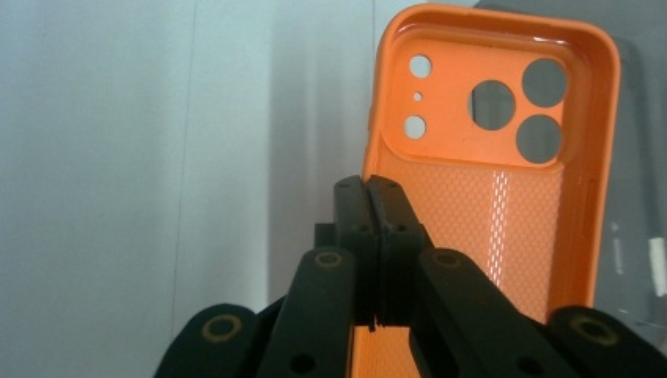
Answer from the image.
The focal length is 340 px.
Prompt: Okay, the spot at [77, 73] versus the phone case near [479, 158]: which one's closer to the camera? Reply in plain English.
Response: Going with the phone case near [479, 158].

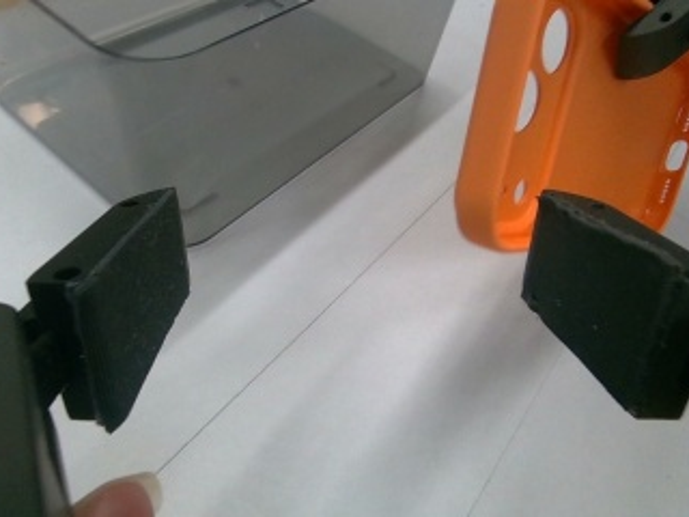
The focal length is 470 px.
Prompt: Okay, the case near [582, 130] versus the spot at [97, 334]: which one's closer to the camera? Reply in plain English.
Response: Going with the spot at [97, 334].

